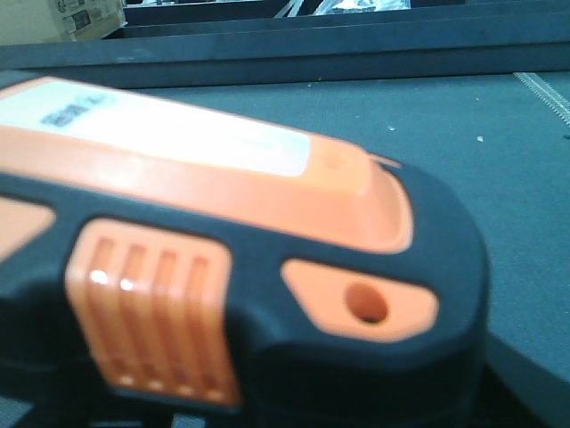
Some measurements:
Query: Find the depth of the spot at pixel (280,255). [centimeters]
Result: 6.3 cm.
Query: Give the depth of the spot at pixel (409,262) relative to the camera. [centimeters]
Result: 6.5 cm.
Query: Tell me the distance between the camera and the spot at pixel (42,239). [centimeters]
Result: 6.1 cm.
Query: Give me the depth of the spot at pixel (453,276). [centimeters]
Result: 6.3 cm.
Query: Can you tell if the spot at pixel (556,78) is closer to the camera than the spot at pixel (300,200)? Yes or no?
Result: No.
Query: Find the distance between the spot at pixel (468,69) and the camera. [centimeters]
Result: 65.1 cm.
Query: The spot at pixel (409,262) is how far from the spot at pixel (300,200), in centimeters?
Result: 1.9 cm.
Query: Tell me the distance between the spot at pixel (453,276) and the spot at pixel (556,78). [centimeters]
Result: 68.9 cm.
